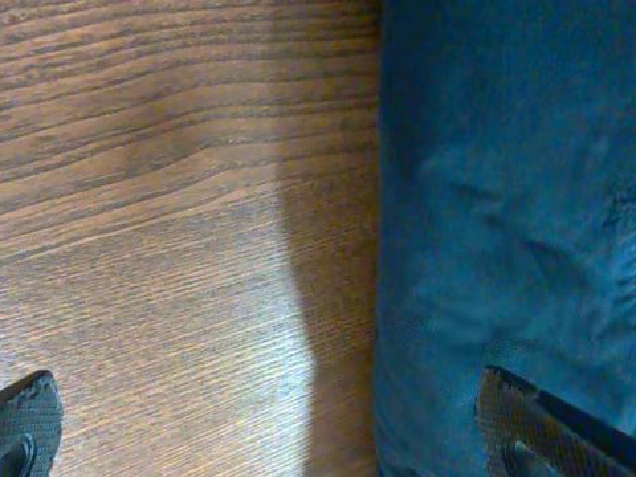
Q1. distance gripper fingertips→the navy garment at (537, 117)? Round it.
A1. approx 13 cm

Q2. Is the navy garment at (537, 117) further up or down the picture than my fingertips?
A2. up

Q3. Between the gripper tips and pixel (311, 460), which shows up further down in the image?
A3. pixel (311, 460)

